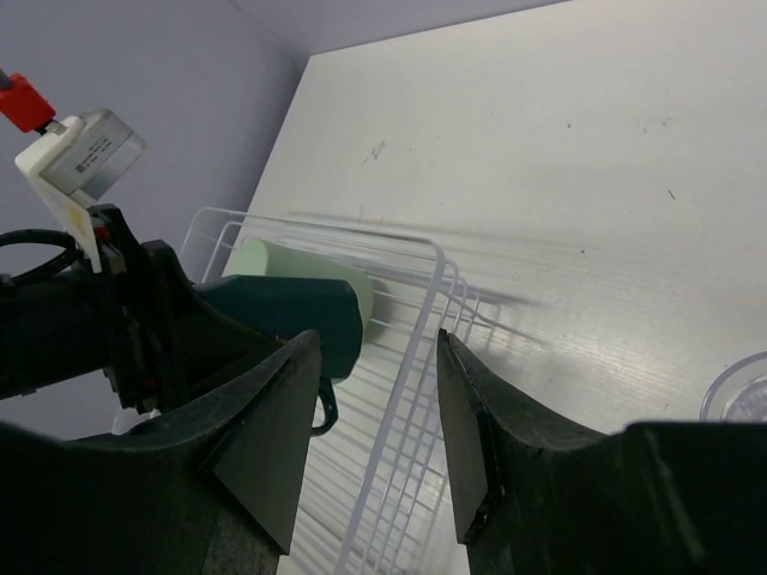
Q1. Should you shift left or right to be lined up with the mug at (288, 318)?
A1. left

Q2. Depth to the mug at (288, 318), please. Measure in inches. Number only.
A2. 12.5

